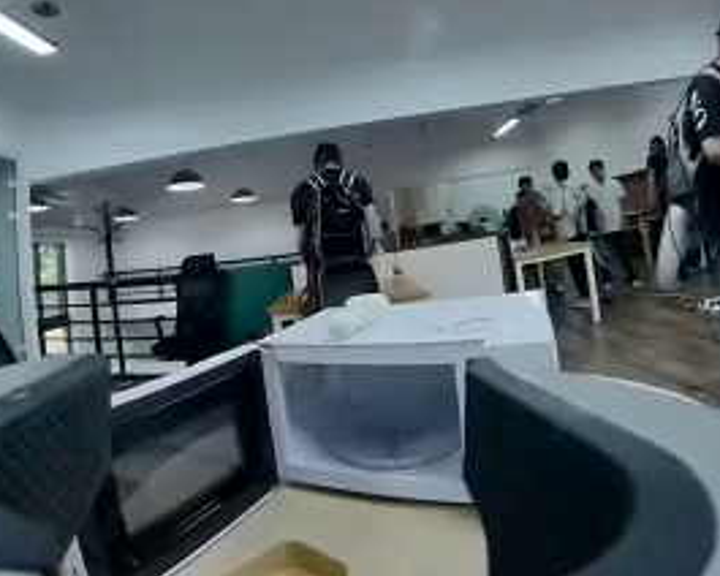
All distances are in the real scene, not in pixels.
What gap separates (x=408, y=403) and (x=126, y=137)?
391.8 centimetres

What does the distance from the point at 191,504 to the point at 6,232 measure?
441.0 cm

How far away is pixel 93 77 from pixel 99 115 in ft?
1.532

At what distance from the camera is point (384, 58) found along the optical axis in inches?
135.46

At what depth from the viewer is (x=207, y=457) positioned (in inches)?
22.99

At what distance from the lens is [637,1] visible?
3424 millimetres

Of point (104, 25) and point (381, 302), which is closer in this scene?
point (381, 302)

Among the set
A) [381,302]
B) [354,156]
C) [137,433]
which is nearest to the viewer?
[137,433]

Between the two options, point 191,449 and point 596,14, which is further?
point 596,14

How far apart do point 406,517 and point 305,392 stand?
0.301 m

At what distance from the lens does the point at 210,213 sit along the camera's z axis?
5215mm

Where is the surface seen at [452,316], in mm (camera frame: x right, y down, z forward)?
(146, 47, 675)

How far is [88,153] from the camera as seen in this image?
3.459 metres

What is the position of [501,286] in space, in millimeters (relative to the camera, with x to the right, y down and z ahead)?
(1213, 18, 3615)

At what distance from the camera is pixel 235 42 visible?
336.4 cm

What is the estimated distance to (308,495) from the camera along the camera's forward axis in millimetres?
681

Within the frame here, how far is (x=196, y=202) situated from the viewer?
5172mm

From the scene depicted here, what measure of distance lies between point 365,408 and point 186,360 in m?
2.913

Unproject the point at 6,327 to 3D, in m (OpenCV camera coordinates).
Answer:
(-3.525, 0.642, 3.404)

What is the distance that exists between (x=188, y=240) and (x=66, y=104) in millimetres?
2415

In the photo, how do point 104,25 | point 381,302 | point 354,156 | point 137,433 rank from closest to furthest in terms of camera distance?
point 137,433
point 381,302
point 104,25
point 354,156

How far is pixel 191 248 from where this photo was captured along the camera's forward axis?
5.331m

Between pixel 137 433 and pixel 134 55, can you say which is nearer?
pixel 137 433
